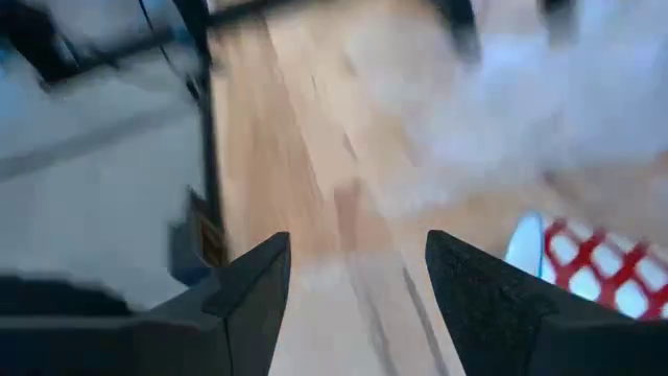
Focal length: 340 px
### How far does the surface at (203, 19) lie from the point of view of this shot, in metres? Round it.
0.52 m.

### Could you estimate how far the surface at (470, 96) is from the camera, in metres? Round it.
0.32 m.

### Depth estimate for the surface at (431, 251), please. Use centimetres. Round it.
10 cm.

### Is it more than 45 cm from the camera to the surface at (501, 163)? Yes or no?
No.

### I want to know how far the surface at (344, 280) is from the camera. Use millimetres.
245 mm.

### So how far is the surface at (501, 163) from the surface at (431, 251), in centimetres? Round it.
21 cm.

